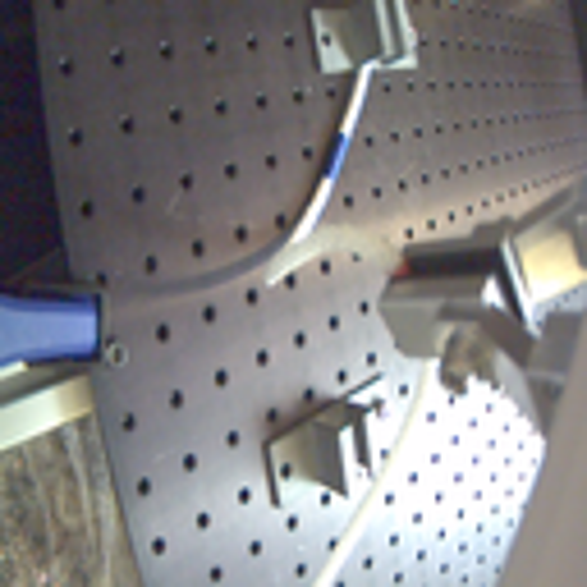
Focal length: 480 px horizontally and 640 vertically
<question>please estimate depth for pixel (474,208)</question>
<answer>35.7 centimetres</answer>
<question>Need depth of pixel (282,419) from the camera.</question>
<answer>25.5 centimetres</answer>
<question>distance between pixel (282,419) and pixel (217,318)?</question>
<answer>5.6 centimetres</answer>
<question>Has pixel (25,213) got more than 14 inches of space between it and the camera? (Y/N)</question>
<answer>N</answer>
